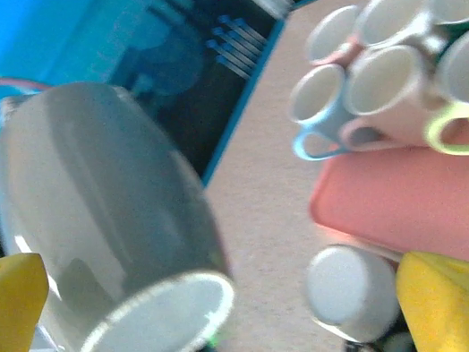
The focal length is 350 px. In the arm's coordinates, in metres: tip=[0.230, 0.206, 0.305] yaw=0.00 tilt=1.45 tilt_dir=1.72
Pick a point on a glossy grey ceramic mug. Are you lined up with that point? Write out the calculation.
Glossy grey ceramic mug: pixel (95, 193)
Where the gripper would land, going straight down: below the image
Error right in the image ≈ -0.020 m
Error up in the image ≈ 0.024 m
Image right, in the arm's axes = (cos(yaw), sin(yaw)) = (cos(0.00), sin(0.00)) = (1.000, 0.000)
Image up, in the arm's axes = (-sin(yaw), cos(yaw)) = (0.000, 1.000)
Move = error right * image right + error up * image up = -0.020 * (1.000, 0.000) + 0.024 * (0.000, 1.000) = (-0.020, 0.024) m
Target = tip + move = (0.230, 0.206) + (-0.020, 0.024) = (0.210, 0.230) m
Distance to move = sqrt((-0.020)^2 + 0.024^2) = 0.031 m
Lined up (within 0.02 m)? 0.031 >= 0.02, so no
